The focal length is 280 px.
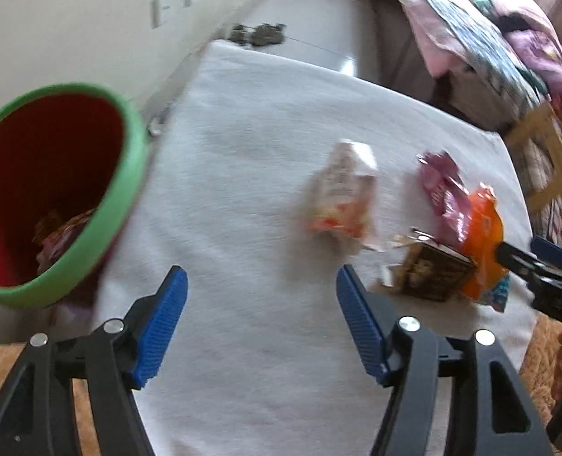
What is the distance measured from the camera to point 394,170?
28.1cm

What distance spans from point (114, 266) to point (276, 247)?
0.424 ft

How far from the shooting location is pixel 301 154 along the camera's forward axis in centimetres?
26.2

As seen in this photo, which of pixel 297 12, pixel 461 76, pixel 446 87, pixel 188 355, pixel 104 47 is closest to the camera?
pixel 188 355

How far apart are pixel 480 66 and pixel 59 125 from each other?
79.4 centimetres

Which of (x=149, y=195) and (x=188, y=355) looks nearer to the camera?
(x=188, y=355)

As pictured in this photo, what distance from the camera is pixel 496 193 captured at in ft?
1.04

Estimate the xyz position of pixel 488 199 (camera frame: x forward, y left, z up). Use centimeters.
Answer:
(19.5, -18.3, 1.9)

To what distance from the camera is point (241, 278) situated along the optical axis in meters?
0.21

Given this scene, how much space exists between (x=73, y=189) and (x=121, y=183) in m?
0.24

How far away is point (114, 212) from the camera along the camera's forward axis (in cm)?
16.8

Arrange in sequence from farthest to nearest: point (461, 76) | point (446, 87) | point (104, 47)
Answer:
point (446, 87)
point (461, 76)
point (104, 47)

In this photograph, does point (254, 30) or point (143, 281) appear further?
point (254, 30)

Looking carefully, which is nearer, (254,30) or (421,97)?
(421,97)

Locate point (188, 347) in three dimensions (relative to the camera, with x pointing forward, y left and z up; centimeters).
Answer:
(17.9, 6.4, -8.7)

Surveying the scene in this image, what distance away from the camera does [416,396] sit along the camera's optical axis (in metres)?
0.05

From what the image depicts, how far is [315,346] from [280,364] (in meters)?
0.03

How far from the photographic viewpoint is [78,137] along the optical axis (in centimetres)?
26.1

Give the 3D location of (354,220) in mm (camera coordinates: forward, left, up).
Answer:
(214, -58, 5)

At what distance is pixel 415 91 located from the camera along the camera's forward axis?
2.147ft

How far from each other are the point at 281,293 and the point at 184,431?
0.13 metres

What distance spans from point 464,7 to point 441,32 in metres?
0.90

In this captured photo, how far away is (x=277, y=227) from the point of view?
229 mm
